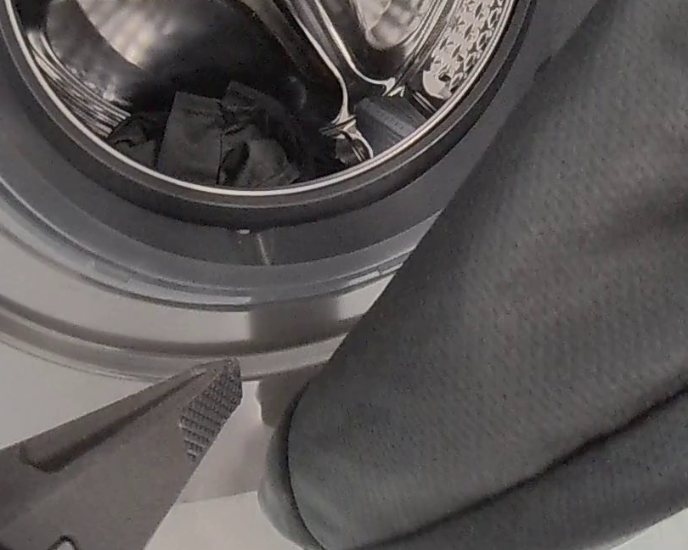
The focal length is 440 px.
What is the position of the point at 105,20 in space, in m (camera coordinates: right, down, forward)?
(-0.240, -0.222, 0.359)

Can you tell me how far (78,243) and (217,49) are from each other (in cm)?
30.0

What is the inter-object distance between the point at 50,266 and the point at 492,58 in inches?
11.29

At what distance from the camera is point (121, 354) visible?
24.9 centimetres

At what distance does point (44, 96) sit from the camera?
0.197 metres

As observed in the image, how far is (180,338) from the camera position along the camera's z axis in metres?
0.257

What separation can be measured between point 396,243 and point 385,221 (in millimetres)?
20

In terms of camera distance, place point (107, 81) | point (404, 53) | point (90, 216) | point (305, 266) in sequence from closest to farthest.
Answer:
point (90, 216) → point (305, 266) → point (107, 81) → point (404, 53)

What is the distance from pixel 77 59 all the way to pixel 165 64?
3.45 inches

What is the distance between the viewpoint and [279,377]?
30.8cm

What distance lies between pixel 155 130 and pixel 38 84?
0.217m

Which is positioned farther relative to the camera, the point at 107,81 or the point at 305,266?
the point at 107,81

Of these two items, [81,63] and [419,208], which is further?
[81,63]

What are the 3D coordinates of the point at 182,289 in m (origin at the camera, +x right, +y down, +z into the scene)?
(-0.082, 0.010, 0.230)

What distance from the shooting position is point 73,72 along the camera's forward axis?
14.90 inches

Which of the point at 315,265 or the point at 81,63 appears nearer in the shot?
the point at 315,265

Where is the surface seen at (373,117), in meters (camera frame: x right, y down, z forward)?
(0.029, -0.170, 0.461)

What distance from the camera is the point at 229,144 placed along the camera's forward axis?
14.51 inches

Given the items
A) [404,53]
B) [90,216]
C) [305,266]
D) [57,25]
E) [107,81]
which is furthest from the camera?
[404,53]

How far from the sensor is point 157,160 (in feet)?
1.202

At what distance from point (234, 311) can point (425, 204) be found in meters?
0.129

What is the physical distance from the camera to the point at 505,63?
9.44 inches

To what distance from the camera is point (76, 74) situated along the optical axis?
0.382 m
